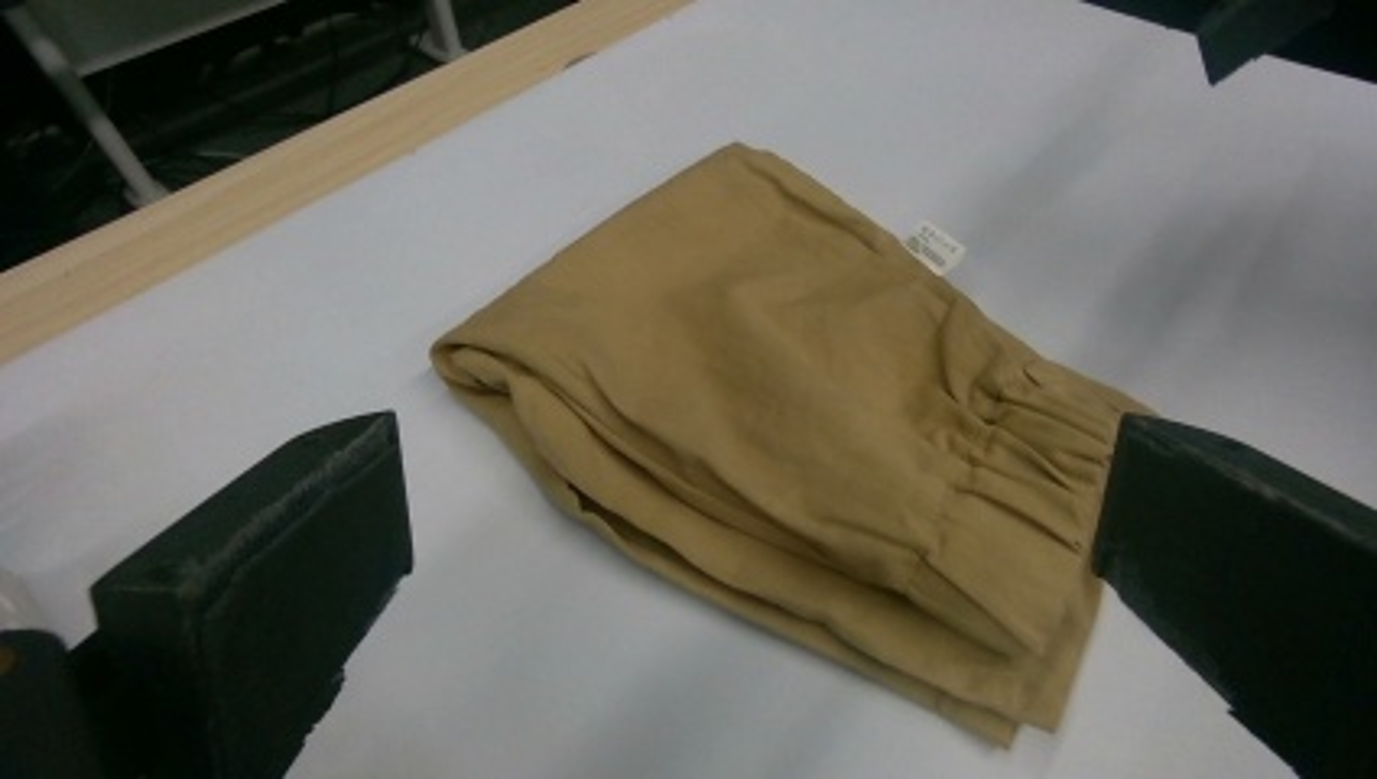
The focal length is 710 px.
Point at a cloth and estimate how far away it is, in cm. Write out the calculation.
Location: (751, 394)
Edges: (559, 257), (1092, 621)
Apparent size = sqrt((1092 - 559)^2 + (621 - 257)^2) = 645 px
Real size ≈ 22.8 cm
Depth = focal length * real size / apparent size = 710 * 22.8 / 645 = 25.1 cm
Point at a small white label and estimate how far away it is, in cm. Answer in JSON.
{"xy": [930, 245], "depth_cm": 29.1}
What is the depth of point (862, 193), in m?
0.344
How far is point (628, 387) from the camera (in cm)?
24.3
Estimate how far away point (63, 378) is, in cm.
27.7
